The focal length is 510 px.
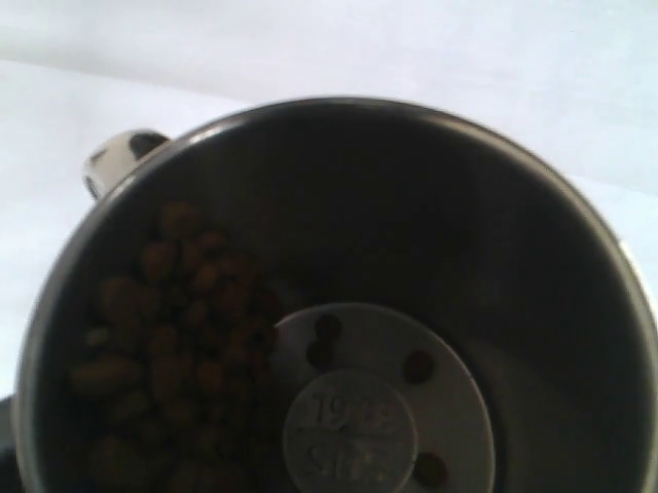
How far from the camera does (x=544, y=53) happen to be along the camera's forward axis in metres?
0.552

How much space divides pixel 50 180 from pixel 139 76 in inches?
5.47

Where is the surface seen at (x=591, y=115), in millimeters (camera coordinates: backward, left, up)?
(-552, -285, 121)

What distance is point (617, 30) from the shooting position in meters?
0.554

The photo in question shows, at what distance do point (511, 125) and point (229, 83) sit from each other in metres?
0.307

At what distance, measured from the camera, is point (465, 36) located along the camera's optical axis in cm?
55.0

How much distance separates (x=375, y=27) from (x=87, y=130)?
0.320m

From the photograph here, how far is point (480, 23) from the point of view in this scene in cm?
55.0

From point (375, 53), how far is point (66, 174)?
0.346m

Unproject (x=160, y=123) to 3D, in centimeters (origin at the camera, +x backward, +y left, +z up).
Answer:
(-53.4, 17.5, 10.9)

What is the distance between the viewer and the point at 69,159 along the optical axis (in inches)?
20.54

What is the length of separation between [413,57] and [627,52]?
0.761 ft

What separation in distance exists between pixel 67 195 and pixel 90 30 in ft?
0.558

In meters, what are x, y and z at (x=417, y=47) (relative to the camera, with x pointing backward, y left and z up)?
(-0.549, -0.097, 0.194)

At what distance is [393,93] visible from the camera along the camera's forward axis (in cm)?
55.3

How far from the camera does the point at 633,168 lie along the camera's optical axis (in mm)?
555

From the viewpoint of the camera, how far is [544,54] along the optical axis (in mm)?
552

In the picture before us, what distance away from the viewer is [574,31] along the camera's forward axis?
552mm
